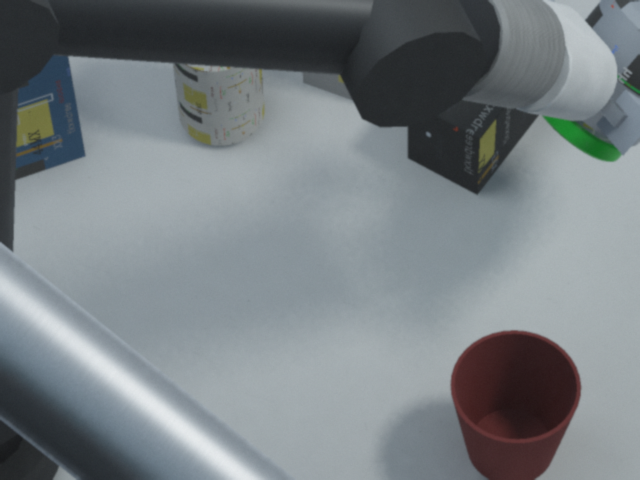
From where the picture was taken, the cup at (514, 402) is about 1.81 metres away.
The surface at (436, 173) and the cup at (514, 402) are 0.22 metres apart.
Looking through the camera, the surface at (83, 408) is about 1.28 metres away.
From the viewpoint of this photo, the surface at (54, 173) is 1.95 metres away.
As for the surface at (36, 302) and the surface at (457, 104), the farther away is the surface at (457, 104).
